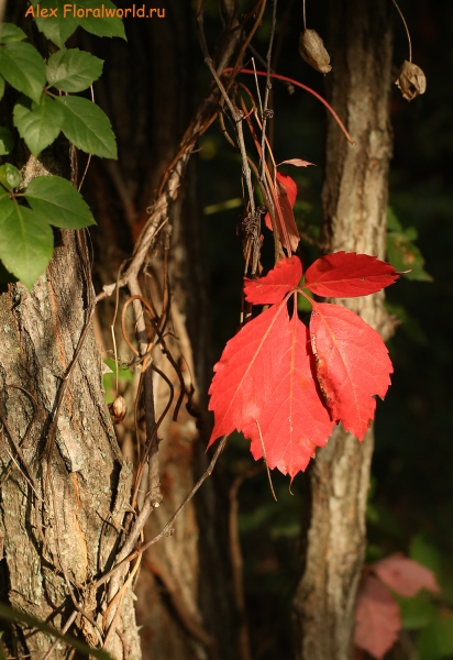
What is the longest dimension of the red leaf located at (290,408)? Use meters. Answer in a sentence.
In the real world, the longest dimension of the red leaf located at (290,408) is about 0.091 meters.
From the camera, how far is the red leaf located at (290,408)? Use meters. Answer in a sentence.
The red leaf located at (290,408) appears at a camera distance of 0.506 meters.
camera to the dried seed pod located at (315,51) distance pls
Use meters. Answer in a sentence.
The depth of the dried seed pod located at (315,51) is 0.527 meters.
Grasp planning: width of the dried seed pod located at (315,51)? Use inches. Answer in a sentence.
In reality, the dried seed pod located at (315,51) is 0.6 inches wide.
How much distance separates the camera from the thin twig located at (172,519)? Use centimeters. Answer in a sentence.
From where the picture was taken, the thin twig located at (172,519) is about 53.3 centimeters away.
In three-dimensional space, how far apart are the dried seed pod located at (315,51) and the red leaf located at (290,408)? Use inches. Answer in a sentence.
The dried seed pod located at (315,51) and the red leaf located at (290,408) are 8.4 inches apart.
